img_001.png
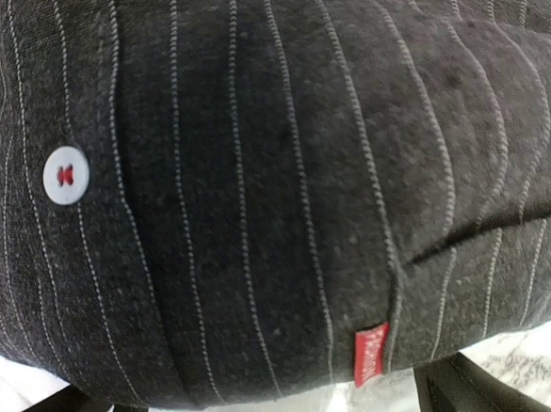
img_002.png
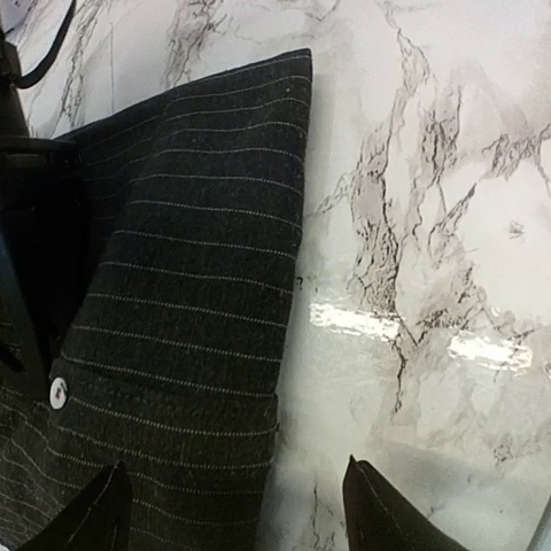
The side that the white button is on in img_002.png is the left.
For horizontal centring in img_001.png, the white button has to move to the right.
